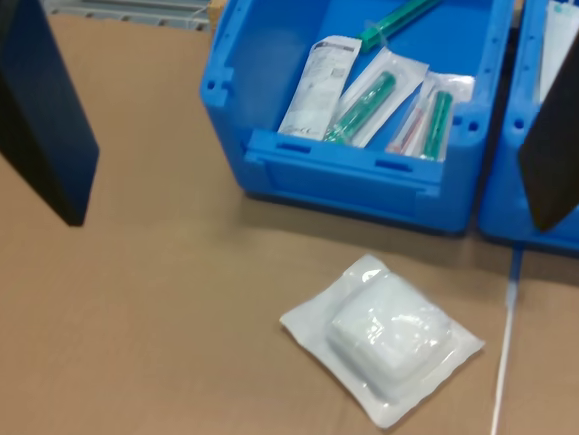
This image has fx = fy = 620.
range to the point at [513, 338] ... 13.3 in
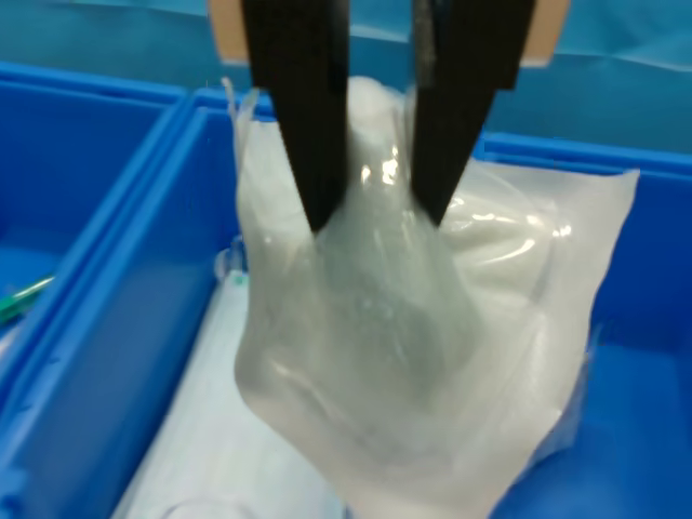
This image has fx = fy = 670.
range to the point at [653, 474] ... 13.8 in
